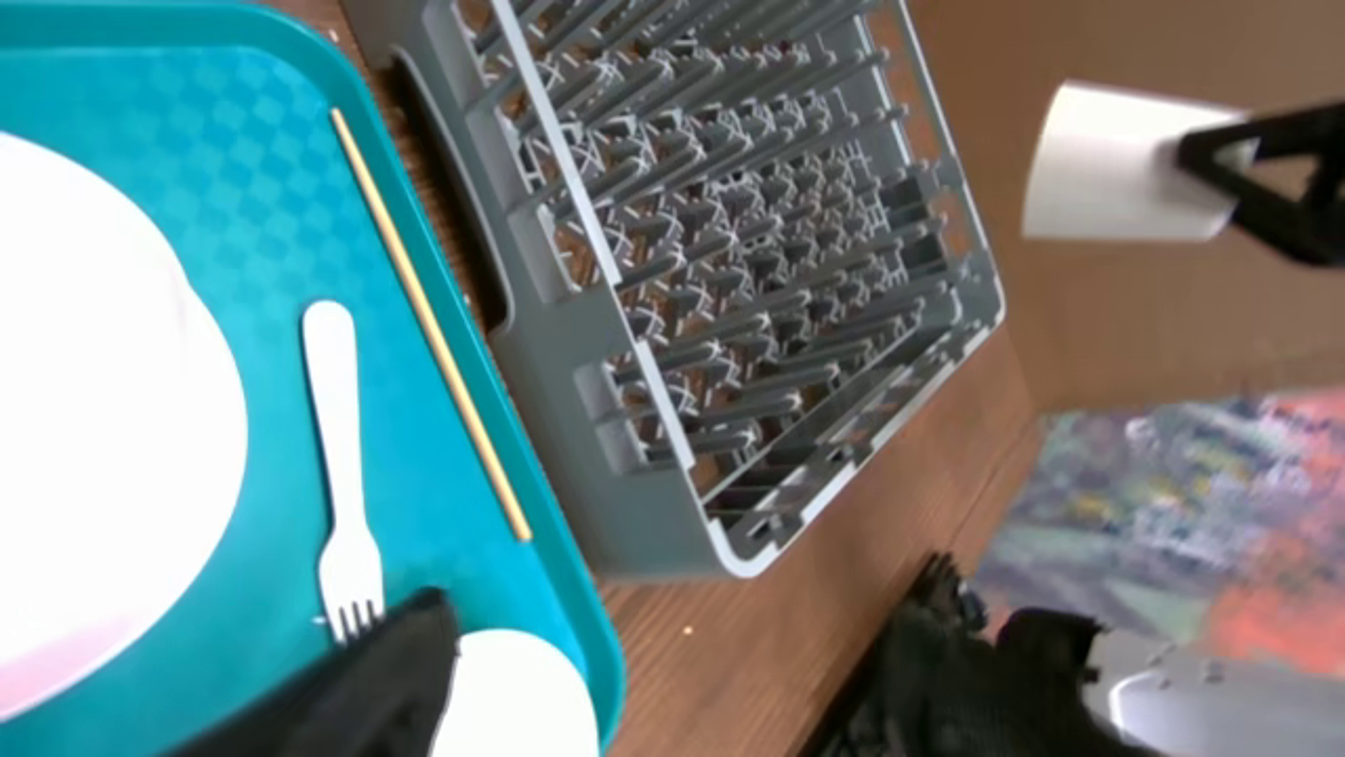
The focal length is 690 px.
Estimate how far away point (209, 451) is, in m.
0.261
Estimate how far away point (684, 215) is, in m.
0.495
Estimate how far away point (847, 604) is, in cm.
56.5
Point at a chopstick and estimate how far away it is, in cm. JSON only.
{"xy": [389, 234], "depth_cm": 34.4}
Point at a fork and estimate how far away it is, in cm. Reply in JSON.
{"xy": [347, 566], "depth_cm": 29.9}
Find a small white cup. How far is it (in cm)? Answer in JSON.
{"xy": [1108, 188], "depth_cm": 32.1}
